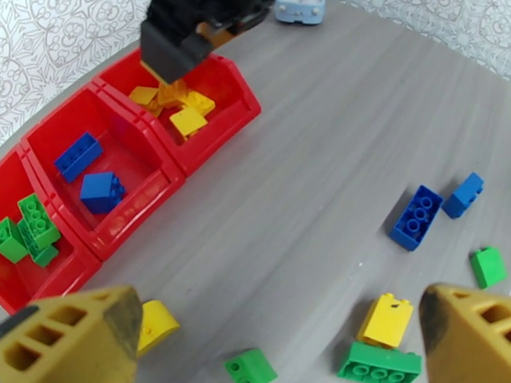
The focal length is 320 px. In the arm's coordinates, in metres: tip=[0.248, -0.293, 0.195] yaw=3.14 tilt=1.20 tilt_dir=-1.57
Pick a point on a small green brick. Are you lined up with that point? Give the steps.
Small green brick: at (249, 368)
Spot straight below the gripper: (276, 356)
Offset right in the picture ≈ -0.021 m
Offset up in the picture ≈ -0.013 m
Picture right, in the arm's axes = (cos(yaw), sin(yaw)) = (cos(3.14), sin(3.14)) = (-1.000, 0.002)
Picture up, in the arm's axes = (-sin(yaw), cos(yaw)) = (-0.002, -1.000)
Move = offset right × picture right + offset up × picture up = -0.021 × (-1.000, 0.002) + (-0.013) × (-0.002, -1.000) = (0.021, 0.013) m
Goal = tip + move = (0.248, -0.293) + (0.021, 0.013) = (0.269, -0.280) m
Length of the move = √(0.021² + 0.013²) = 0.025 m
Lined up (within 0.02 m)? 0.025 ≥ 0.02, so no
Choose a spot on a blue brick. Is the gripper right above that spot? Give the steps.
Blue brick: at (413, 225)
Spot straight below the gripper: (276, 356)
Offset right in the picture ≈ 0.135 m
Offset up in the picture ≈ 0.113 m
Picture right, in the arm's axes = (cos(yaw), sin(yaw)) = (cos(3.14), sin(3.14)) = (-1.000, 0.002)
Picture up, in the arm's axes = (-sin(yaw), cos(yaw)) = (-0.002, -1.000)
Move = offset right × picture right + offset up × picture up = 0.135 × (-1.000, 0.002) + 0.113 × (-0.002, -1.000) = (-0.135, -0.113) m
Goal = tip + move = (0.248, -0.293) + (-0.135, -0.113) = (0.113, -0.406) m
Length of the move = √((-0.135)² + (-0.113)²) = 0.176 m
Lined up (within 0.02 m)? 0.176 ≥ 0.02, so no
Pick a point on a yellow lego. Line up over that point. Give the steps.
Yellow lego: at (383, 328)
Spot straight below the gripper: (276, 356)
Offset right in the picture ≈ 0.085 m
Offset up in the picture ≈ 0.014 m
Picture right, in the arm's axes = (cos(yaw), sin(yaw)) = (cos(3.14), sin(3.14)) = (-1.000, 0.002)
Picture up, in the arm's axes = (-sin(yaw), cos(yaw)) = (-0.002, -1.000)
Move = offset right × picture right + offset up × picture up = 0.085 × (-1.000, 0.002) + 0.014 × (-0.002, -1.000) = (-0.085, -0.014) m
Goal = tip + move = (0.248, -0.293) + (-0.085, -0.014) = (0.163, -0.307) m
Length of the move = √((-0.085)² + (-0.014)²) = 0.086 m
Lined up before the move (within 0.02 m)? 0.086 ≥ 0.02, so no
